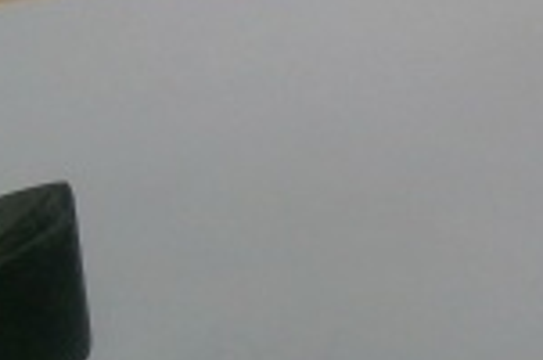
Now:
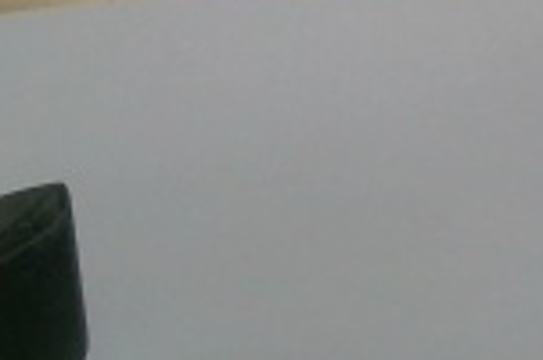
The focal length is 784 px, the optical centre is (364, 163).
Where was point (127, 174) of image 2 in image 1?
[80, 189]
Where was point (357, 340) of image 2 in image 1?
out of view
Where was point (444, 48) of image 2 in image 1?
[421, 35]
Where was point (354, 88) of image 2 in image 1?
[326, 82]
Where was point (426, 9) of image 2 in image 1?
out of view
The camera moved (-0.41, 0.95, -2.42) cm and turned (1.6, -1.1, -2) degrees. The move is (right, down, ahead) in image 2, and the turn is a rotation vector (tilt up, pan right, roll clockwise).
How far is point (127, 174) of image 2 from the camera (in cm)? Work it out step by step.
In image 1: (80, 189)
Lens distortion: small
Corrected for the turn = (80, 189) rotated by (-1.6, 1.1, 2) degrees = (95, 201)
Disparity in x = 95 - 127 = -32 px
Pixels from centre = 95 - 364 = -269 px
Depth = (focal length · move right - pixels from centre · move ahead) / disparity = (784 · (-0.41) - (-269) · (-2.42)) / (-32) = (-321.44 - 650.98) / (-32) = -972.42 / (-32) = 30.4 cm
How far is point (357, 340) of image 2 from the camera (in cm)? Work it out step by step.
In image 1: out of view, so can't triangulate
Estimated depth ≈ 23.9 cm
